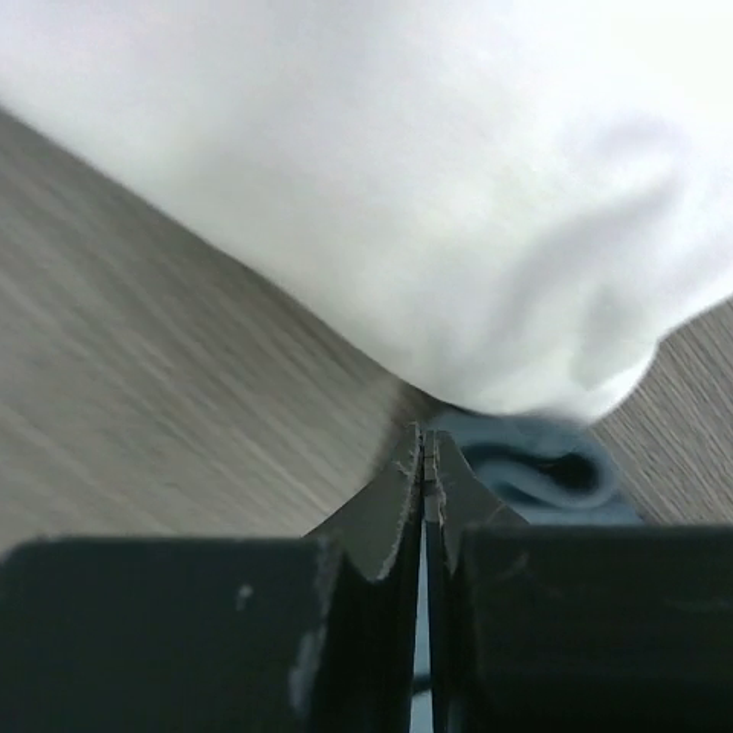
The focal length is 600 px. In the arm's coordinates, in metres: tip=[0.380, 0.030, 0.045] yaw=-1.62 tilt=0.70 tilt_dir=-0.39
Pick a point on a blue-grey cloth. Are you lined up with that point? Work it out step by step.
Blue-grey cloth: at (547, 469)
Spot straight below the gripper: (398, 406)
Gap right in the picture ≈ 0.044 m
Gap up in the picture ≈ -0.021 m
Picture right, in the arm's axes = (cos(yaw), sin(yaw)) = (cos(-1.62), sin(-1.62)) = (-0.049, -0.999)
Picture up, in the arm's axes = (-sin(yaw), cos(yaw)) = (0.999, -0.049)
Move = gap right × picture right + gap up × picture up = 0.044 × (-0.049, -0.999) + (-0.021) × (0.999, -0.049) = (-0.023, -0.043) m
Goal = tip + move = (0.380, 0.030) + (-0.023, -0.043) = (0.357, -0.013) m
Distance to move = √((-0.023)² + (-0.043)²) = 0.049 m
Lined up (within 0.02 m)? 0.049 ≥ 0.02, so no
